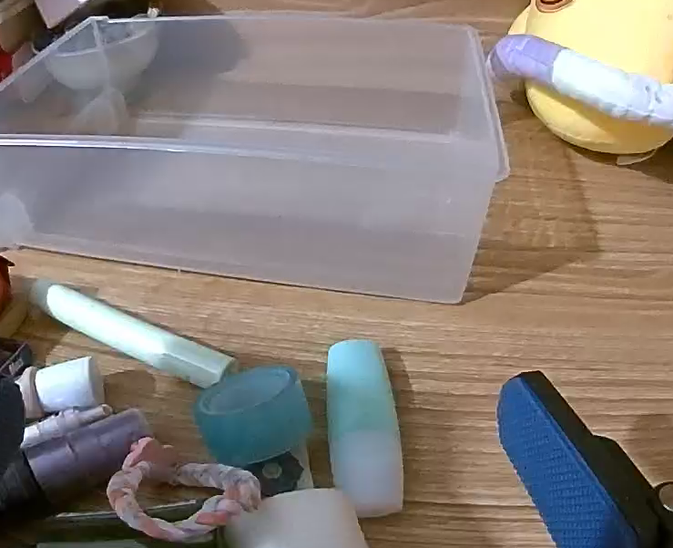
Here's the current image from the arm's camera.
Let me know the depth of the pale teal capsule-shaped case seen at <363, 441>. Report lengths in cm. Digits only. 18.7
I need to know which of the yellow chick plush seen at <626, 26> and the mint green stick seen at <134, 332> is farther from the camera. yellow chick plush
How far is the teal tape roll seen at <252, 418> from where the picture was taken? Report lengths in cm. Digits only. 17.3
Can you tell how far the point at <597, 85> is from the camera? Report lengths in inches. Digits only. 10.2
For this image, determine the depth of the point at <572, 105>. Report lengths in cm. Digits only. 29.6
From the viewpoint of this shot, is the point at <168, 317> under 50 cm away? Yep
